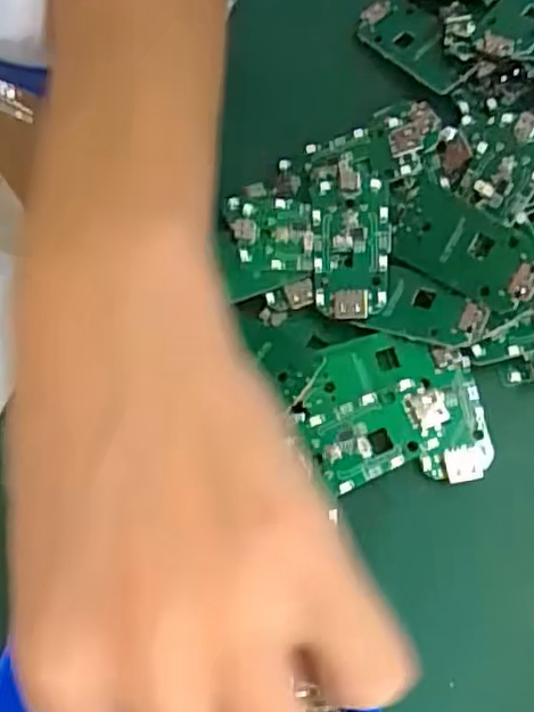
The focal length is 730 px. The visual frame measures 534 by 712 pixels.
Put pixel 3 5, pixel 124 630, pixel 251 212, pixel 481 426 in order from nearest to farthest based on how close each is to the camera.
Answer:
pixel 124 630 < pixel 3 5 < pixel 481 426 < pixel 251 212

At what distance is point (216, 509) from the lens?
6.08 inches

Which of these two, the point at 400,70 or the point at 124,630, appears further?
the point at 400,70

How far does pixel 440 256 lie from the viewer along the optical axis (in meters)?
0.290

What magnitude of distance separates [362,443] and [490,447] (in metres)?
0.050

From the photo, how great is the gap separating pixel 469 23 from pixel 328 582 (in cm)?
26.6

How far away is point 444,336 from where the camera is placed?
280 millimetres

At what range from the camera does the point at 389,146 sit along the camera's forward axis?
0.317 meters

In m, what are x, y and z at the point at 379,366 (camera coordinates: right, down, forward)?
(0.045, 0.005, 0.287)

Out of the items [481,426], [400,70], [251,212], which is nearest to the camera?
[481,426]

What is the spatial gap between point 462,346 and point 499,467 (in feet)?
0.159

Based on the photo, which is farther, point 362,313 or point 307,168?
point 307,168

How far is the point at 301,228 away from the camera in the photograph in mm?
308

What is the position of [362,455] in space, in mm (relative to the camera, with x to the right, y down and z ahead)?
(37, 38, 276)

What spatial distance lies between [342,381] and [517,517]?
8.4 centimetres

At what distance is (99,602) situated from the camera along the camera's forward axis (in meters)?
0.146

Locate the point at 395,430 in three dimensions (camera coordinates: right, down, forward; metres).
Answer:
(0.050, 0.029, 0.277)

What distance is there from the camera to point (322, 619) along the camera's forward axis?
0.149 metres

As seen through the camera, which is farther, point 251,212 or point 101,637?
point 251,212

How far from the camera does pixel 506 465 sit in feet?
0.906

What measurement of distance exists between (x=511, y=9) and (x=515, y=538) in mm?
222

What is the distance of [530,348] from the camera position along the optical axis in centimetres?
27.9

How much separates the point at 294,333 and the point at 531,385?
0.096m
